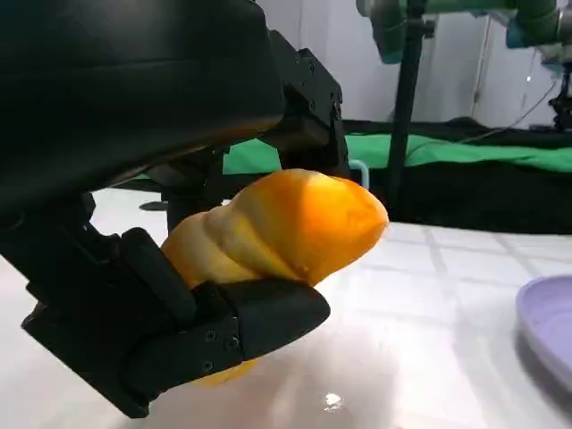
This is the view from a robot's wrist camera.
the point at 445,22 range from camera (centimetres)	151.0
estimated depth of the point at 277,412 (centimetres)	16.4
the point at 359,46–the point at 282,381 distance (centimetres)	174.2
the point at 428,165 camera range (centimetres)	50.8
